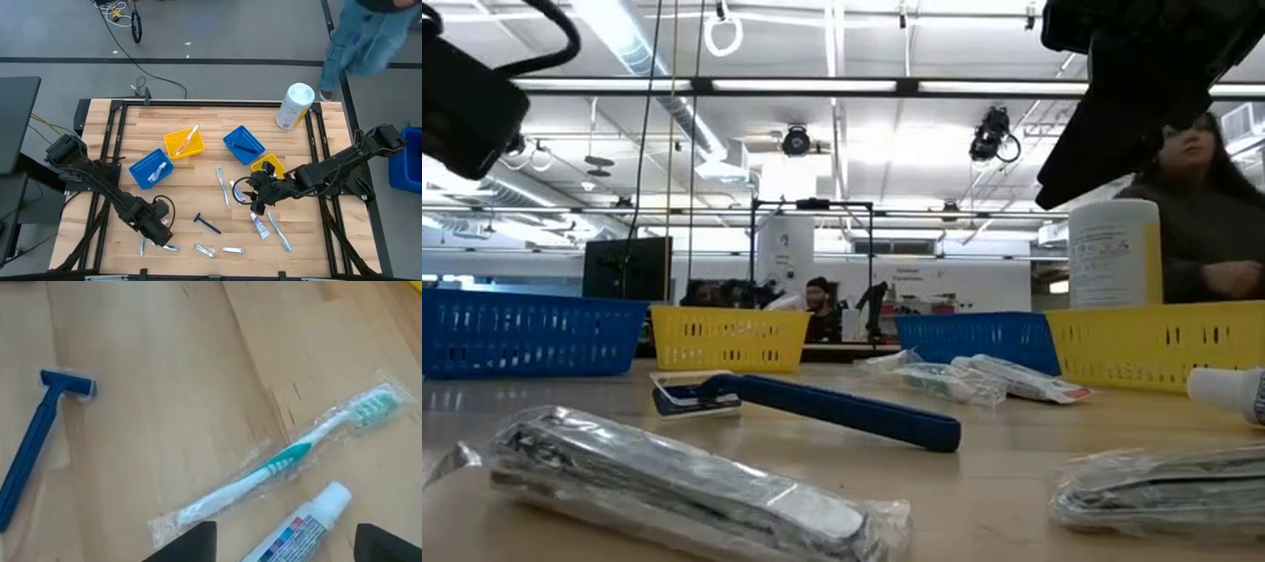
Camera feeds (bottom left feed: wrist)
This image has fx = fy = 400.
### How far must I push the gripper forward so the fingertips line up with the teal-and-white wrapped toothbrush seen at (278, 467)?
13.5 cm from the fingertips.

